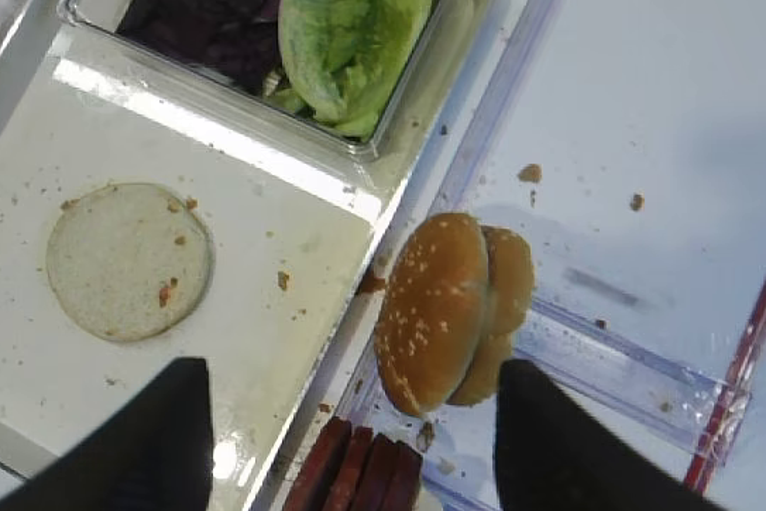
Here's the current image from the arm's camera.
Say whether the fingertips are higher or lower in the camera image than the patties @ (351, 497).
Higher
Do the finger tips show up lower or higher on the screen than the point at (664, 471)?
Higher
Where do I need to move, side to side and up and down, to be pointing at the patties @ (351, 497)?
Left 0 millimeters; down 153 millimeters
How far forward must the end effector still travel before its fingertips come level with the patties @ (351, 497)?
Approx. 142 millimeters
